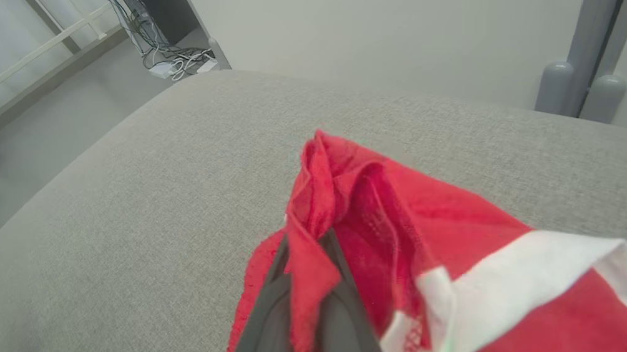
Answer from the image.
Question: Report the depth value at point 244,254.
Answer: 224 mm

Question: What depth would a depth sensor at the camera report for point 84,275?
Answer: 268 mm

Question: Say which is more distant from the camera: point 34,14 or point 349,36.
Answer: Point 34,14

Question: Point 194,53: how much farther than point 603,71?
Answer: 1193 mm

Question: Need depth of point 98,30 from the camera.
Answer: 2147 mm

